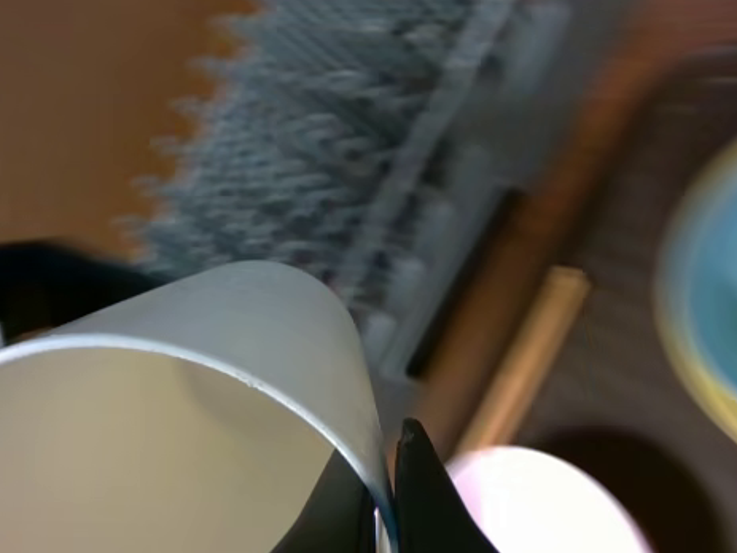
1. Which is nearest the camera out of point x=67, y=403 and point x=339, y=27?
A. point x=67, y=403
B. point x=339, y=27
A
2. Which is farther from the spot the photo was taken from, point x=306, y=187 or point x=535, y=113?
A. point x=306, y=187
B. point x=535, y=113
A
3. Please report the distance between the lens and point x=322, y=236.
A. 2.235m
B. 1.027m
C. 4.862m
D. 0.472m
D
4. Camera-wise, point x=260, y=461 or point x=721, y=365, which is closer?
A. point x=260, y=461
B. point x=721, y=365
A
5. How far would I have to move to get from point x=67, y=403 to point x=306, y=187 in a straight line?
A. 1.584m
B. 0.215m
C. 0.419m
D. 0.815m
C
